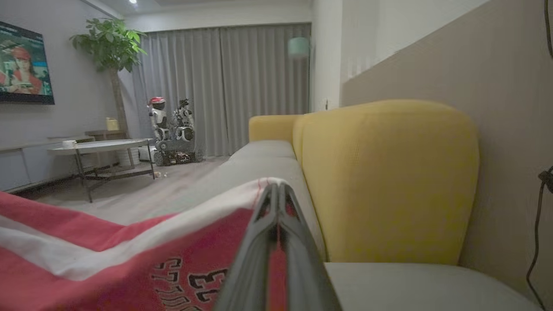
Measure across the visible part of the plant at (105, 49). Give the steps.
True size ≈ 62.9 cm
Edges: (93, 62), (127, 27)
Size in pixels = √((127 − 93)² + (62 − 27)²) = 49 px
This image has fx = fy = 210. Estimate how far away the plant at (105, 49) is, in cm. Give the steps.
Depth = focal length × true size ÷ size in pixels = 210 × 62.9 ÷ 49 = 269.6 cm
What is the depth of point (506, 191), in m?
0.399
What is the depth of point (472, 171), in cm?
43.8
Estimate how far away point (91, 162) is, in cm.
248.1
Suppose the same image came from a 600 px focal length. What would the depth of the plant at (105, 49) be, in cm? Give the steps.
Depth = focal length × true size ÷ size in pixels = 600 × 62.9 ÷ 49 = 770.2 cm
